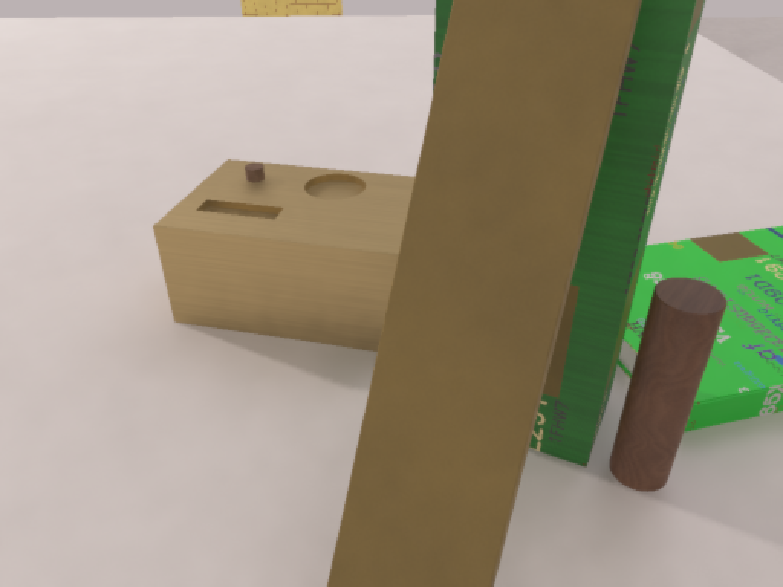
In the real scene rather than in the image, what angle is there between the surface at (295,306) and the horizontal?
90 deg.
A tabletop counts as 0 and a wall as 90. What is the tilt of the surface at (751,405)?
90 deg.
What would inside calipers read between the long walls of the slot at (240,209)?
0.5 inches.
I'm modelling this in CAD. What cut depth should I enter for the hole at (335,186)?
0.2 inches.
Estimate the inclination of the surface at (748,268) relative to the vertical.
90 deg.
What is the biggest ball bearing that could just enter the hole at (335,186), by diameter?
1.4 inches.
